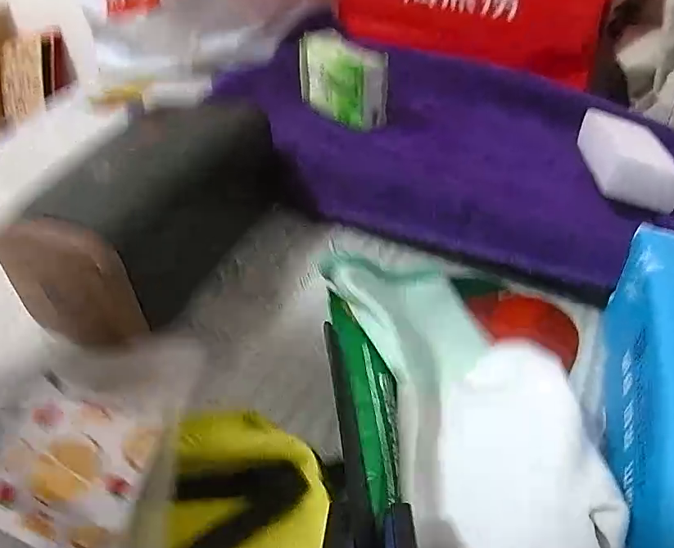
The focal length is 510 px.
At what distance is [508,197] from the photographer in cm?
28.0

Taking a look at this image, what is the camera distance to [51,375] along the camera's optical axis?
0.169 metres

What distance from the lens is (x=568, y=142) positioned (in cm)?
33.9

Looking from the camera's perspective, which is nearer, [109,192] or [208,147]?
[109,192]

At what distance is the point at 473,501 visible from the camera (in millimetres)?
122

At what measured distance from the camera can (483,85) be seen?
14.69 inches

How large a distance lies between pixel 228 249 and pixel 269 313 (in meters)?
0.044

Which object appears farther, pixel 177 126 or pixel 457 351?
pixel 177 126

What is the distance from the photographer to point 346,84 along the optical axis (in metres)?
0.324

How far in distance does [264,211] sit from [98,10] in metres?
0.357

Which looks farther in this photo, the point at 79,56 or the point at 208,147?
the point at 79,56

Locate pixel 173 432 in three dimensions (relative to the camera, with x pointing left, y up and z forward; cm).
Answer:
(5.0, -4.6, 14.2)

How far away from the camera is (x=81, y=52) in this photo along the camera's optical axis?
27.99 inches

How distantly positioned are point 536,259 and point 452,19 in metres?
0.267

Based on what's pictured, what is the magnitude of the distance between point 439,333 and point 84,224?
13.8 cm

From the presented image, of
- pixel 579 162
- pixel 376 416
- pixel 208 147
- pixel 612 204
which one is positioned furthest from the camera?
pixel 579 162

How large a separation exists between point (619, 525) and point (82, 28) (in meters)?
0.893

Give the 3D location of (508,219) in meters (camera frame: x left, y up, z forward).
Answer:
(-0.075, 0.027, 0.215)

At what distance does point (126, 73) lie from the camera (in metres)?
0.476

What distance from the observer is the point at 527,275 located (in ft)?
0.774

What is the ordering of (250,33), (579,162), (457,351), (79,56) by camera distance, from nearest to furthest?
(457,351), (579,162), (250,33), (79,56)

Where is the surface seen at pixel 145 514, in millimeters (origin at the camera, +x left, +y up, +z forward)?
(55, -64, 121)

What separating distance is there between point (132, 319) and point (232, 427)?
0.218 feet
